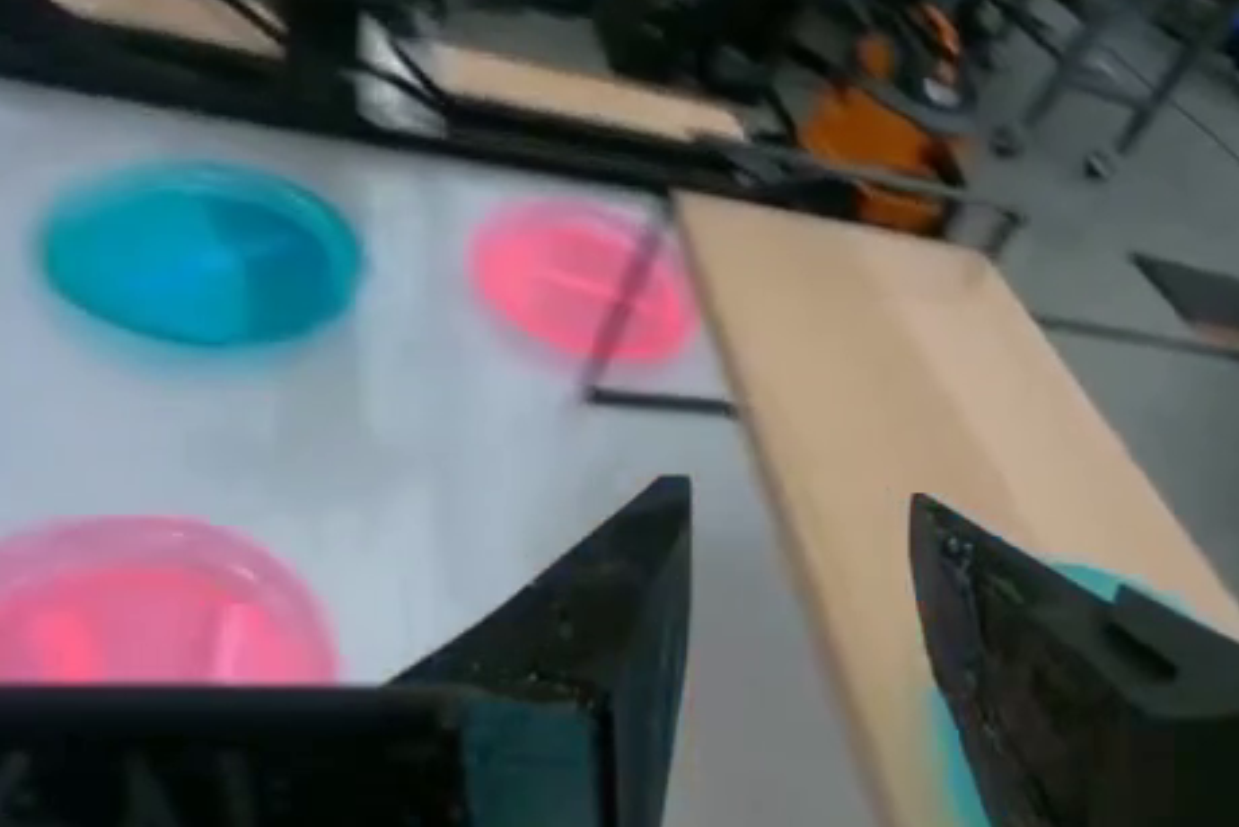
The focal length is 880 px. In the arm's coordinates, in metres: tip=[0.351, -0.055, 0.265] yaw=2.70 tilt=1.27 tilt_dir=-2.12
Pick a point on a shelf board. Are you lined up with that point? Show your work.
Shelf board: pixel (919, 408)
Where the gripper would land, going straight down: below the image
Offset right in the image ≈ 0.130 m
Offset up in the image ≈ 0.198 m
Image right, in the arm's axes = (cos(yaw), sin(yaw)) = (cos(2.70), sin(2.70)) = (-0.904, 0.427)
Image up, in the arm's axes = (-sin(yaw), cos(yaw)) = (-0.427, -0.904)
Move = offset right × image right + offset up × image up = 0.130 × (-0.904, 0.427) + 0.198 × (-0.427, -0.904) = (-0.202, -0.123) m
Target = tip + move = (0.351, -0.055) + (-0.202, -0.123) = (0.149, -0.178) m
Length of the move = √((-0.202)² + (-0.123)²) = 0.237 m
Lined up (within 0.02 m)? 0.237 ≥ 0.02, so no
